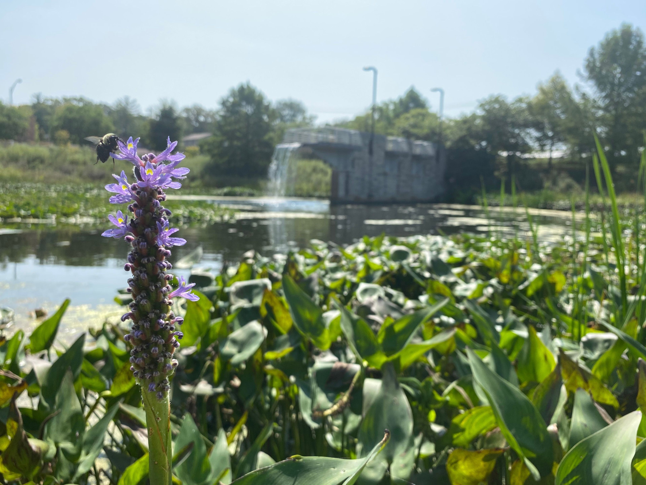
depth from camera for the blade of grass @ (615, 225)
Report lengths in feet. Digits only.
4.8

